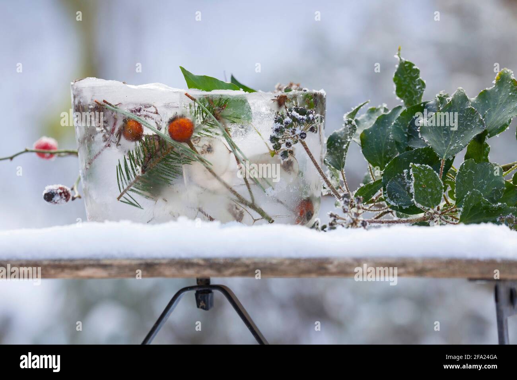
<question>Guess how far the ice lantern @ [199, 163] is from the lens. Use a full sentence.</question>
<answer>The depth of the ice lantern @ [199, 163] is 55.1 cm.</answer>
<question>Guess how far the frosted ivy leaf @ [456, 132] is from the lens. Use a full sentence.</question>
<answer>The depth of the frosted ivy leaf @ [456, 132] is 54.6 cm.</answer>
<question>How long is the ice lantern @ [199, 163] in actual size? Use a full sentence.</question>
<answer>Based on the photo, the length of the ice lantern @ [199, 163] is estimated at 18.8 cm.</answer>
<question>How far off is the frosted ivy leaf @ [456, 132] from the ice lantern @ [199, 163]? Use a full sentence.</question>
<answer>From the ice lantern @ [199, 163] to the frosted ivy leaf @ [456, 132] it is 19.6 cm.</answer>
